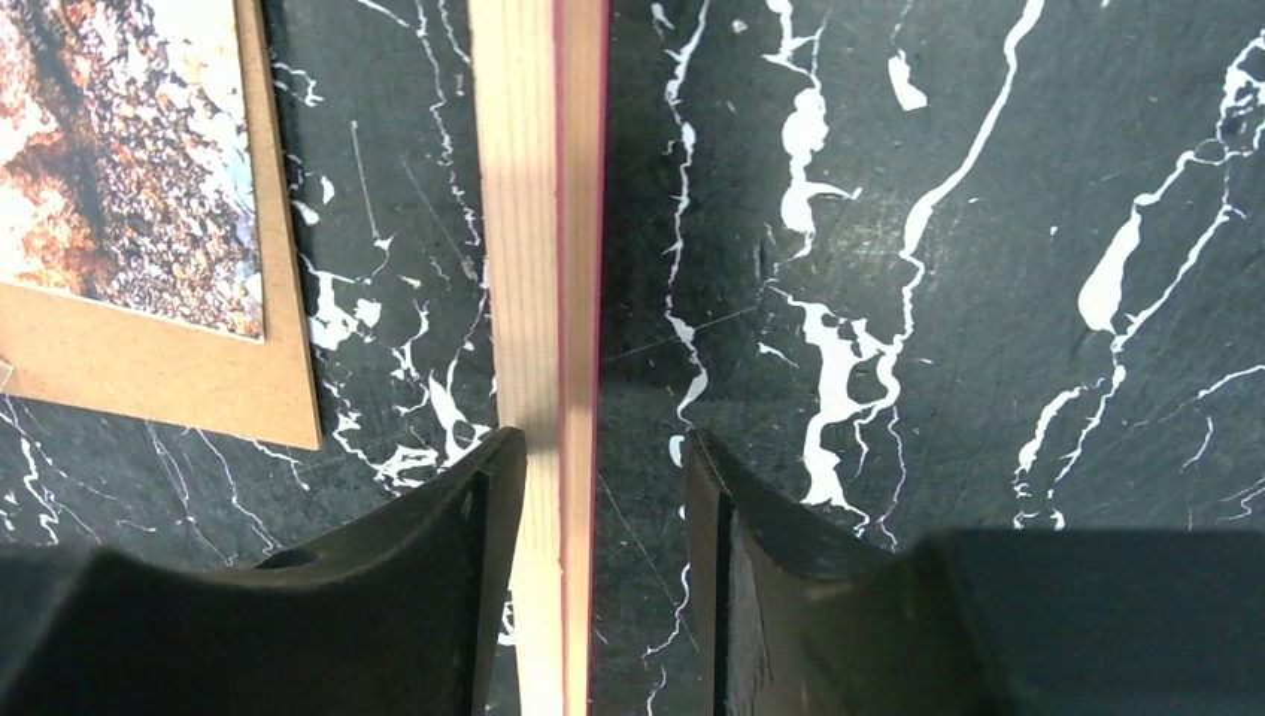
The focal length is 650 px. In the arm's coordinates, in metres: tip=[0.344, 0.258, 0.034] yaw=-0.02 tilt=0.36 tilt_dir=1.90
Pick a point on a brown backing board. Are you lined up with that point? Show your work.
Brown backing board: at (103, 358)
Where the gripper would land: (611, 394)
Gap right in the picture ≈ -0.136 m
Gap up in the picture ≈ 0.005 m
Picture right, in the arm's axes = (cos(yaw), sin(yaw)) = (cos(-0.02), sin(-0.02)) = (1.000, -0.020)
Picture up, in the arm's axes = (-sin(yaw), cos(yaw)) = (0.020, 1.000)
Move = gap right × picture right + gap up × picture up = -0.136 × (1.000, -0.020) + 0.005 × (0.020, 1.000) = (-0.136, 0.008) m
Goal = tip + move = (0.344, 0.258) + (-0.136, 0.008) = (0.208, 0.266) m
Length of the move = √((-0.136)² + 0.008²) = 0.136 m
Lined up (within 0.02 m)? 0.136 ≥ 0.02, so no
